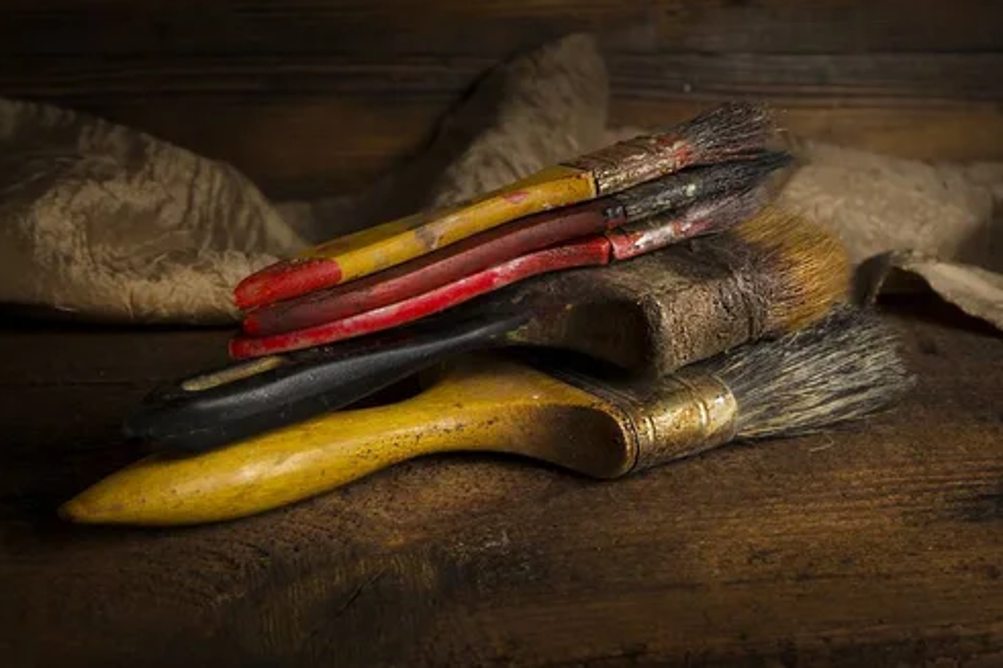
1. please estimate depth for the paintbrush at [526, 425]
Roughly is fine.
70 cm.
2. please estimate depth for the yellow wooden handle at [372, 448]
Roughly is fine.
67 cm.
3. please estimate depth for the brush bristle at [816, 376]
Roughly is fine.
73 cm.
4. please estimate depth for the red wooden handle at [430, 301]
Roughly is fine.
69 cm.
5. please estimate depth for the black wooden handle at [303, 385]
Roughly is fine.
66 cm.
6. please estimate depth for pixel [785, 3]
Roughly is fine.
94 cm.
